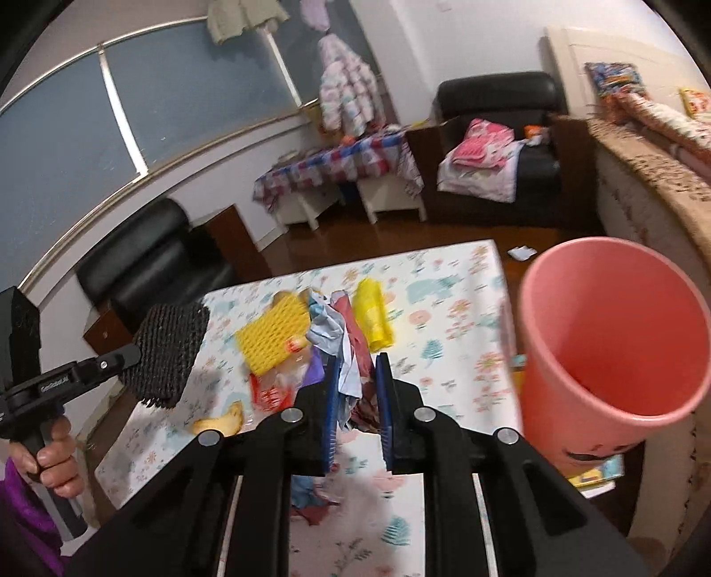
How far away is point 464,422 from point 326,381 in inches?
5.45

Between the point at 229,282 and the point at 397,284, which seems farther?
the point at 229,282

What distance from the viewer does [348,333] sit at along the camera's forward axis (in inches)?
4.83

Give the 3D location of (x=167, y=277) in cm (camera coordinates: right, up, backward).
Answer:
(-102.1, 8.2, -122.1)

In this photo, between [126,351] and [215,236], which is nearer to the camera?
[126,351]

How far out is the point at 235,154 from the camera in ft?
5.766

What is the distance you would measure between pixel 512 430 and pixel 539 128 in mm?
1591

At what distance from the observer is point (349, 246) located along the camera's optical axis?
1625mm

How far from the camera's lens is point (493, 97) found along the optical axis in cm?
114.9

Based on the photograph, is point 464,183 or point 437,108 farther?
point 437,108

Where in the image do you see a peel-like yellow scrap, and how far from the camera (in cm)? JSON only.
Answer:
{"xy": [222, 422], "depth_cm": 23.7}

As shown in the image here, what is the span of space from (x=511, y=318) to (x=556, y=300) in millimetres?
68

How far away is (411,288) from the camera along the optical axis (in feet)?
1.065

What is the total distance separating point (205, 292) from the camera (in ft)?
3.422

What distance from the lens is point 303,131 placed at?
87.84 inches

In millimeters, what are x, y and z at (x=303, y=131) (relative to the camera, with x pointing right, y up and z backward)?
(-502, 1526, -2240)

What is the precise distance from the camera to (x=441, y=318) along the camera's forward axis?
273mm
